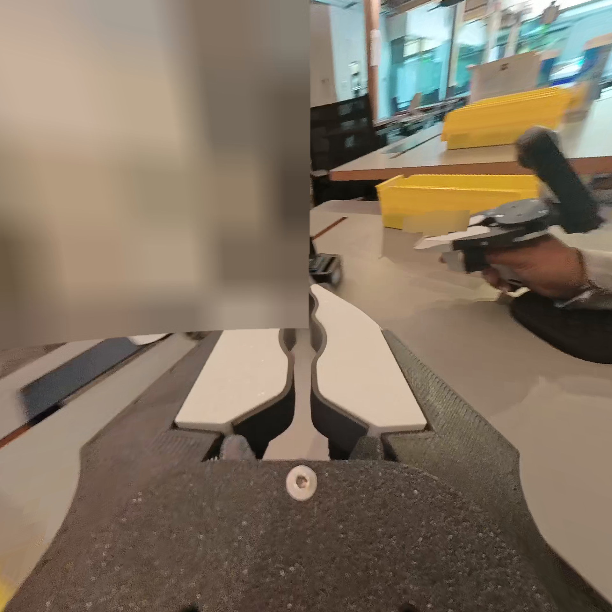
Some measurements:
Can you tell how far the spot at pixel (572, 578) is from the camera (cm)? About 15.7 cm.
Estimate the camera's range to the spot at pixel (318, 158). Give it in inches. About 62.1 in.
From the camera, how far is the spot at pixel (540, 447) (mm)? About 223 mm.
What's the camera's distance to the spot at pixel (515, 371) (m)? About 0.283 m.
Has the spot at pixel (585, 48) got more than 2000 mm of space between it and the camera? No.
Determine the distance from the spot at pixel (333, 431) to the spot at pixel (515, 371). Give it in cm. About 31.0 cm.
